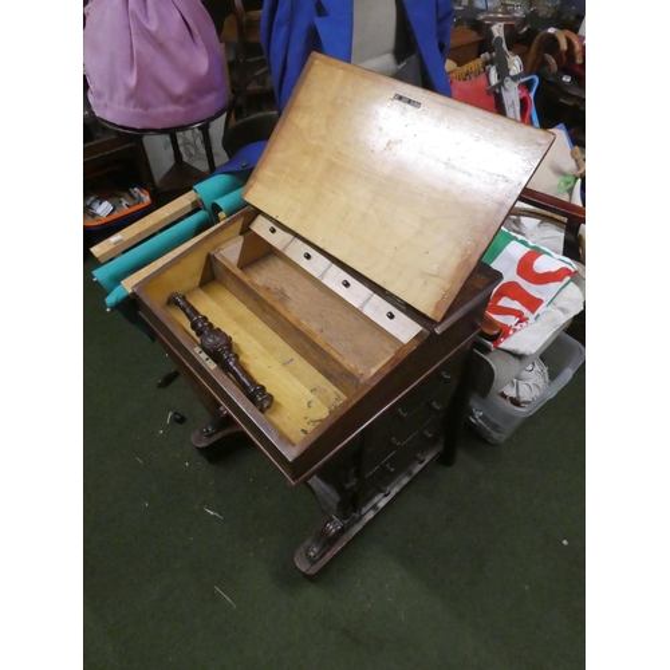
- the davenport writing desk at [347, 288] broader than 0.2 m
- Yes
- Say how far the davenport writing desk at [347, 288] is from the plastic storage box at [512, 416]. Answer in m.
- 0.70 m
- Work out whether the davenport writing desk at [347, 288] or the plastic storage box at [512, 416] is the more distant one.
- The plastic storage box
